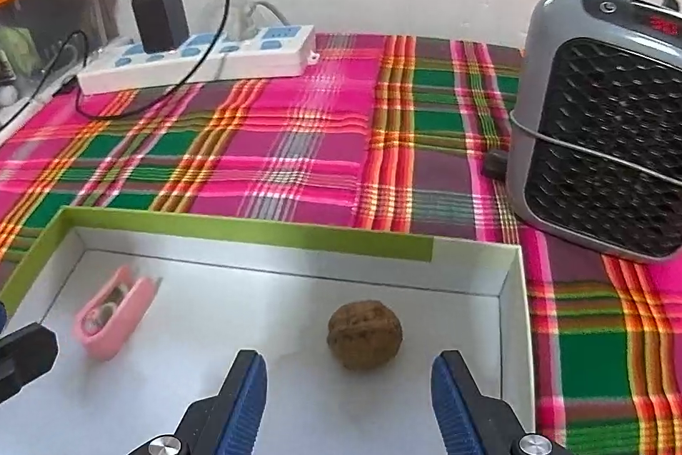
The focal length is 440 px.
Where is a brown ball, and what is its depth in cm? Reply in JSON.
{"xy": [365, 334], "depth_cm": 16.6}
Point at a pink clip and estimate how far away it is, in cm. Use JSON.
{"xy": [103, 325], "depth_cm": 18.5}
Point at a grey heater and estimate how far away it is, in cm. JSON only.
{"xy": [635, 102], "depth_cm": 15.0}
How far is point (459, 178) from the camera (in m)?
0.262
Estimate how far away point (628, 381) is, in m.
0.164
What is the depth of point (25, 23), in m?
0.377
